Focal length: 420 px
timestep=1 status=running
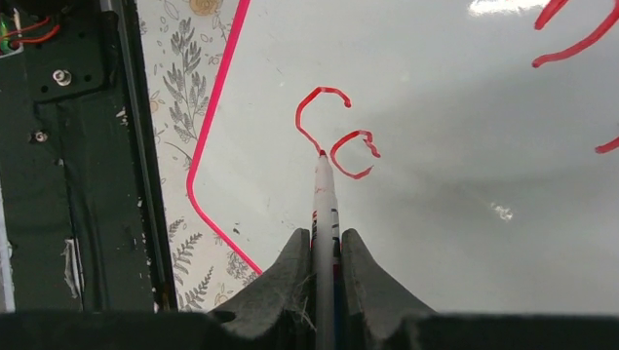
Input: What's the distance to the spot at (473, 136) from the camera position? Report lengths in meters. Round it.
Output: 0.18 metres
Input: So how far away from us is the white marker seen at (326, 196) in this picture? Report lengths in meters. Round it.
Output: 0.16 metres
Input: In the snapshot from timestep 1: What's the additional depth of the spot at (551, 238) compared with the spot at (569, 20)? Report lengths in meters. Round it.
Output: 0.04 metres
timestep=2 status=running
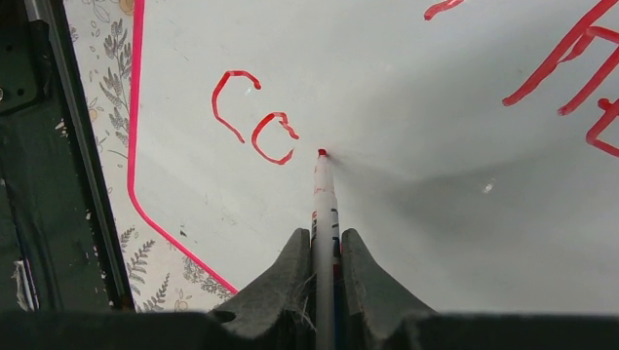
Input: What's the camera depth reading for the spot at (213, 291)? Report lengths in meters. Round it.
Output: 0.33 metres
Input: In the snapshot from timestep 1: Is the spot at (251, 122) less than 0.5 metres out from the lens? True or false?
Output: true
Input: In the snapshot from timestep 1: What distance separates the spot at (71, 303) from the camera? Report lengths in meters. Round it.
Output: 0.35 metres
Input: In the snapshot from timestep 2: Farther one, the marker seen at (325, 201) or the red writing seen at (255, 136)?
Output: the red writing
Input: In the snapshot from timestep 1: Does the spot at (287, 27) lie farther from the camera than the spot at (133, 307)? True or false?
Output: false
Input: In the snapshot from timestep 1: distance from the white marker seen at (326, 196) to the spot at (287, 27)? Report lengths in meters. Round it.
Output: 0.10 metres
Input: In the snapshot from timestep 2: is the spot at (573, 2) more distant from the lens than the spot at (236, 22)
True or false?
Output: false
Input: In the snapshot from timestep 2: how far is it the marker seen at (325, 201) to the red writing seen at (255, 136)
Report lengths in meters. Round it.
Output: 0.08 metres
